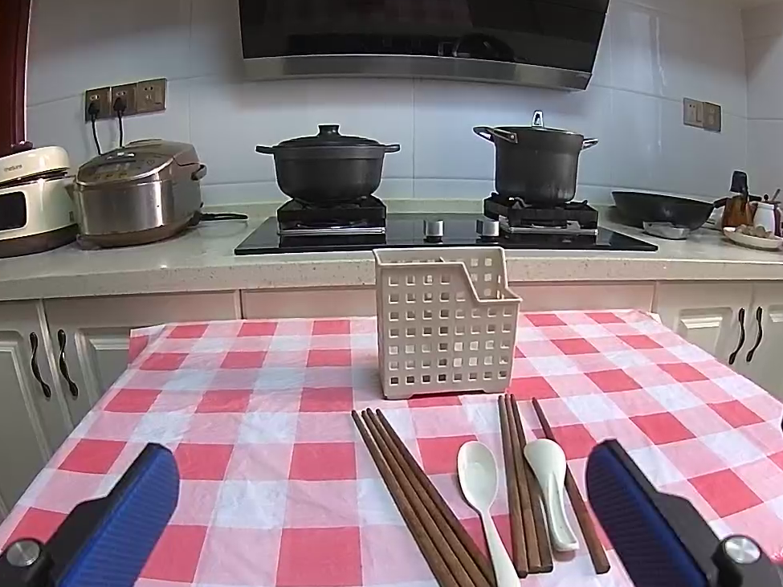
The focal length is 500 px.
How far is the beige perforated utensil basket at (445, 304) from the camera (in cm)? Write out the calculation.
Real size ≈ 14.4 cm
Opposite edges: (378, 324), (516, 319)
Size in the image = √((516 − 378)² + (324 − 319)²) = 138 px
Distance from the camera = focal length × real size ÷ size in the image = 500 × 14.4 ÷ 138 = 52.2 cm
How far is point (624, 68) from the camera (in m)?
1.249
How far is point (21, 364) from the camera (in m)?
0.760
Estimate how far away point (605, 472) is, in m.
0.103
